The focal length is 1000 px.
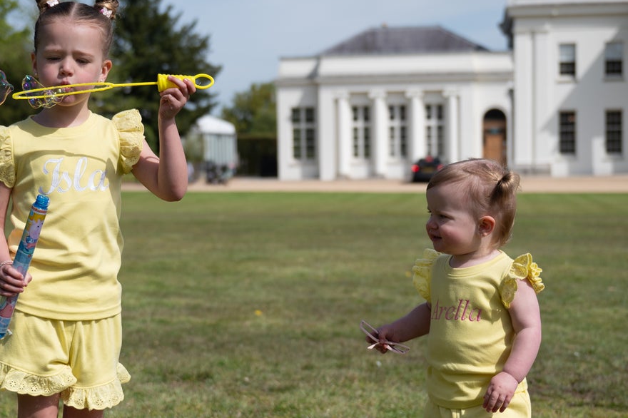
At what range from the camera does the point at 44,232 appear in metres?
3.14

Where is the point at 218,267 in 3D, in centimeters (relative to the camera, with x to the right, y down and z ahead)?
(-121, 74, 1247)

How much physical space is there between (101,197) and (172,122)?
0.35 metres

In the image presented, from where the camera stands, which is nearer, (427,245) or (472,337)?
(472,337)

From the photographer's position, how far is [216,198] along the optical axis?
3490 centimetres

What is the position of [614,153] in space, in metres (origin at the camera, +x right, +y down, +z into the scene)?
(16.36, -3.00, 54.91)

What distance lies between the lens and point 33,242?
3023mm

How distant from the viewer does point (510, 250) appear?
46.9 ft

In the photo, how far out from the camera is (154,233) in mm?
18487

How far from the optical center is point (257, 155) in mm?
63878

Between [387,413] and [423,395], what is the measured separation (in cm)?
48

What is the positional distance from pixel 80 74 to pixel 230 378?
3306mm

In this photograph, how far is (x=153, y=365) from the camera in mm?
6512

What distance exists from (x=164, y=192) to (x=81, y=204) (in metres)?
0.27

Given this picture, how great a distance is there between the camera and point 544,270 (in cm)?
1202

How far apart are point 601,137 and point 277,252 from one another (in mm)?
43738

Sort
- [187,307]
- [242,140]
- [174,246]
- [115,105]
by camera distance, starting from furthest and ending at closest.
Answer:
[242,140] → [115,105] → [174,246] → [187,307]

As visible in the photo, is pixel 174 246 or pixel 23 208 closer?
pixel 23 208

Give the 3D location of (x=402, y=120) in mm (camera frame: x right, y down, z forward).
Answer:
(4940, -4940, 56396)

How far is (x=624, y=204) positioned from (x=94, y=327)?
27228 mm

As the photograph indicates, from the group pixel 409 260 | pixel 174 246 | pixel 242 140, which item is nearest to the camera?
pixel 409 260

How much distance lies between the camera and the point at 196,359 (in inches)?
264

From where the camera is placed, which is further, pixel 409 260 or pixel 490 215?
pixel 409 260
